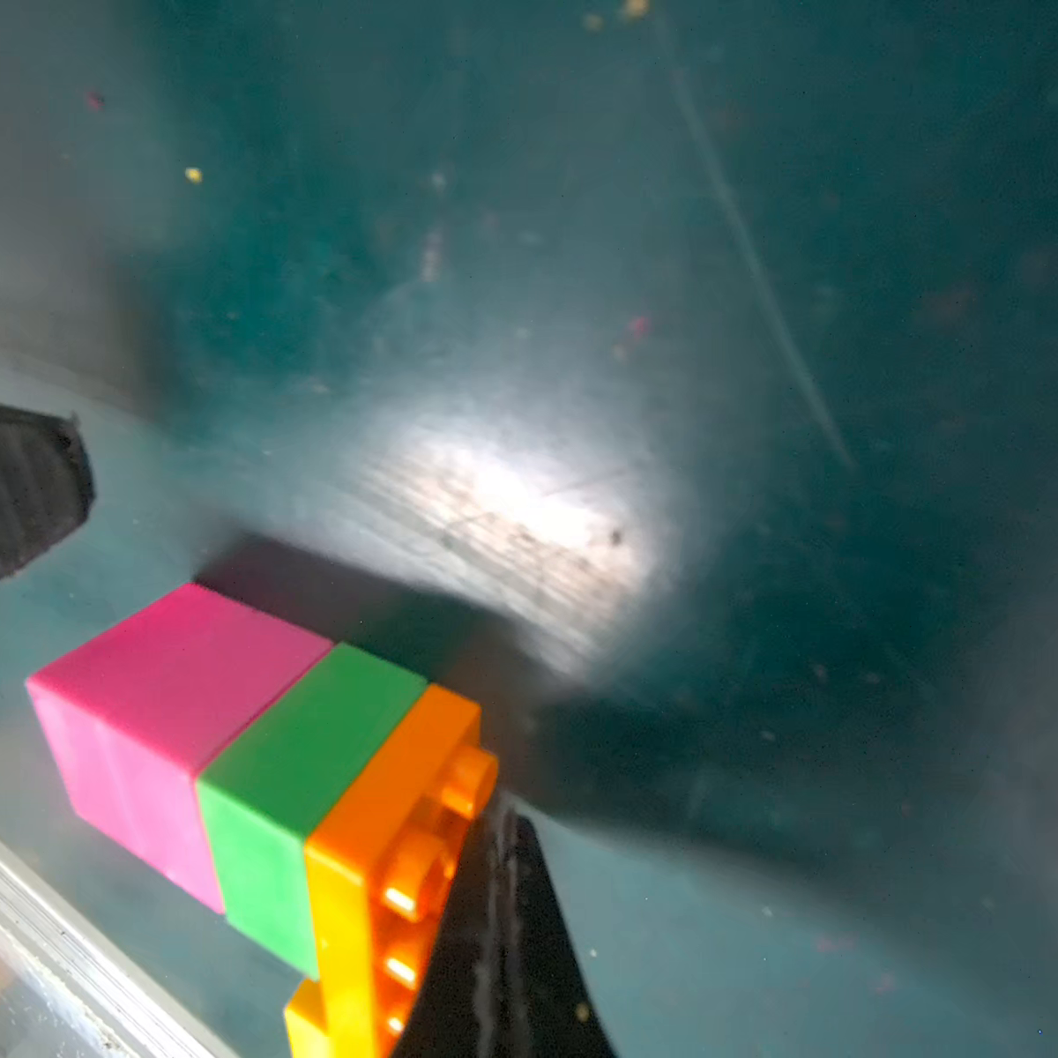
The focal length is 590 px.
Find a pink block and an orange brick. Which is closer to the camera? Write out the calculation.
Pink block: pixel (163, 689), depth ≈ 9.8 cm
Orange brick: pixel (386, 843), depth ≈ 7.7 cm
Comparison: 7.7 < 9.8
Closer: orange brick
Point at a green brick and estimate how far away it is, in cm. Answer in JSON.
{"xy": [292, 762], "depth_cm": 8.8}
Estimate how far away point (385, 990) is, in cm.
8.3
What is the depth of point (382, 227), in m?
0.078
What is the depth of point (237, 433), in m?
0.104
